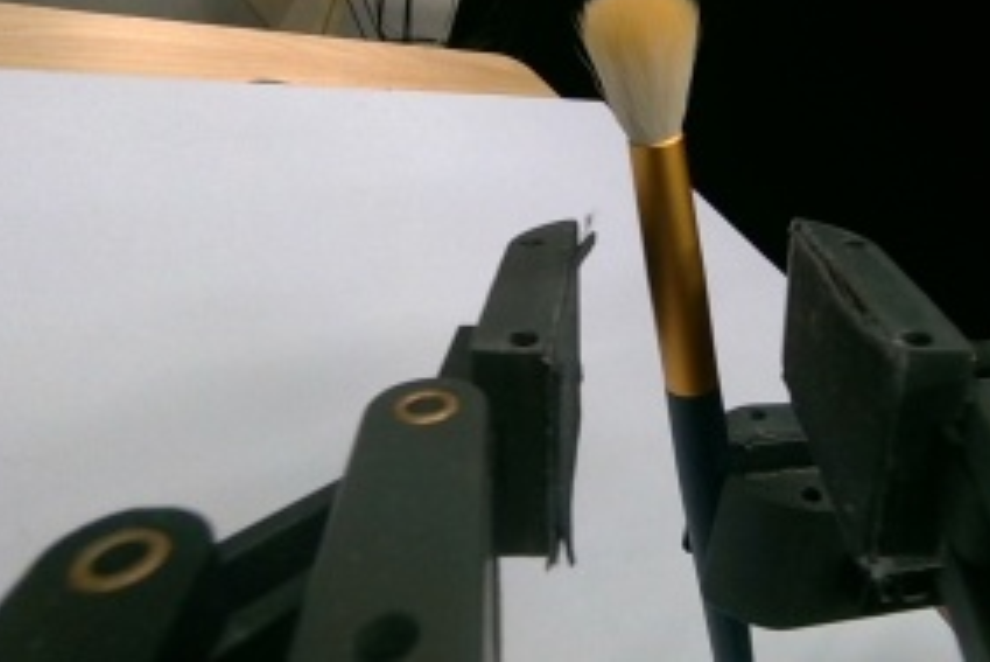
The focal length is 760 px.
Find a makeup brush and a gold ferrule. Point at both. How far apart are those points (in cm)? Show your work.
Makeup brush: pixel (638, 19), depth ≈ 8.6 cm
Gold ferrule: pixel (659, 162), depth ≈ 9.4 cm
Gap in the image plane ≈ 1.6 cm
Depth gap = 9.4 - 8.6 = 0.8 cm
Distance = √(gap in the image plane² + depth gap²) = √(1.6² + 0.8²) = 1.8 cm
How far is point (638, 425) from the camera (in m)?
0.33
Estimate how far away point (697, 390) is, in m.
0.10
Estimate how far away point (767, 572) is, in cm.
10.7
